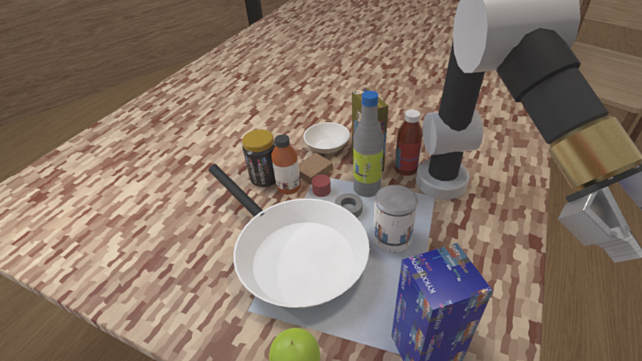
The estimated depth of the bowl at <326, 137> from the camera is nine hundred ninety-two millimetres.
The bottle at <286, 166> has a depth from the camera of seven hundred ninety-four millimetres.
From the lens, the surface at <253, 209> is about seven hundred fifty-two millimetres away.
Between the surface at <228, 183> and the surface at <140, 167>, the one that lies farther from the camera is the surface at <140, 167>.
